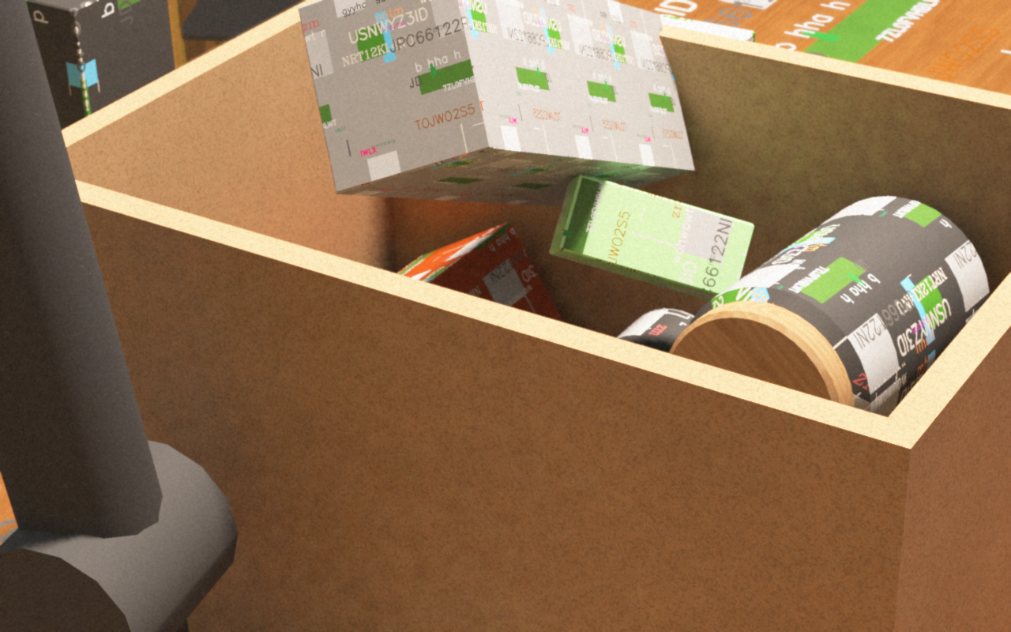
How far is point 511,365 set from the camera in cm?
68.0

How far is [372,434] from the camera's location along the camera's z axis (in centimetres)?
73.2

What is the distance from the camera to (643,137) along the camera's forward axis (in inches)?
33.32

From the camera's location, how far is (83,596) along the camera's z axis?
0.688 m

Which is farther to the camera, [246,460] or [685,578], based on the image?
[246,460]

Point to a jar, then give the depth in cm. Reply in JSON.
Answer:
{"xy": [847, 306], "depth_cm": 75.8}

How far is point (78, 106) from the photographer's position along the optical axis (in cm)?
101.6

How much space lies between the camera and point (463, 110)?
0.719 meters

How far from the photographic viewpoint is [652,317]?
888mm

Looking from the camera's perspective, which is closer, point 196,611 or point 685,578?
point 685,578

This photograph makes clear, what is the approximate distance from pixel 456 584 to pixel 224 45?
11.11 inches

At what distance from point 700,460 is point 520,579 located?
102mm

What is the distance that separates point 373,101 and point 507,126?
0.162 ft

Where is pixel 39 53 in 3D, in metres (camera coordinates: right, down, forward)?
(-0.148, -0.083, 0.647)

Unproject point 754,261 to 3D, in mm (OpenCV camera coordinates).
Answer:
(112, -24, 915)

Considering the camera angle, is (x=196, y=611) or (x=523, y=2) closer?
(x=523, y=2)

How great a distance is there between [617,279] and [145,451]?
31.7 cm

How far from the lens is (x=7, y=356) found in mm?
664
